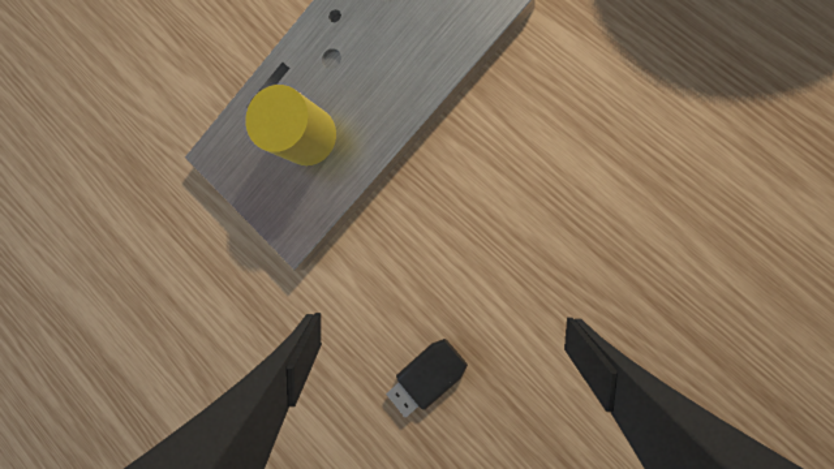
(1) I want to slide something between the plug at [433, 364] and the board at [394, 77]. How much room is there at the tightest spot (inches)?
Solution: 2.7
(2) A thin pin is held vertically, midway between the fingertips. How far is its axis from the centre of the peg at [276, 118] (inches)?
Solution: 4.4
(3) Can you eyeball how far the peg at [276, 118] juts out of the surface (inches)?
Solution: 1.2
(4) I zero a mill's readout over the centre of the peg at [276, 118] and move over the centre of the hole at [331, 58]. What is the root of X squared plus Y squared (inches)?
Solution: 1.5
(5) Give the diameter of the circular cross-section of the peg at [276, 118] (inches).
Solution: 1.1
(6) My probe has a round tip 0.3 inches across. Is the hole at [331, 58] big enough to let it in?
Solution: yes
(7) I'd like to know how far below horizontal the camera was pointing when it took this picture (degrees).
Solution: 77
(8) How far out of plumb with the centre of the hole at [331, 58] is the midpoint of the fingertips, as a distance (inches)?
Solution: 5.4
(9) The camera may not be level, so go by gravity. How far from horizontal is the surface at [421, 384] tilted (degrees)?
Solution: 0
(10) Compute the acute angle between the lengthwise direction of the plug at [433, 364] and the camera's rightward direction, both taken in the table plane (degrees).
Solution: 42
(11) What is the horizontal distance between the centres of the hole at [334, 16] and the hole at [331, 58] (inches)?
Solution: 0.8
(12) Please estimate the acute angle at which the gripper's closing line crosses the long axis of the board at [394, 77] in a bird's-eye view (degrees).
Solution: 48
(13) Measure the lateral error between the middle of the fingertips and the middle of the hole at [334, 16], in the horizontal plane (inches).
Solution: 6.1
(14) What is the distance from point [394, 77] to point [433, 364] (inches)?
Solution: 5.3
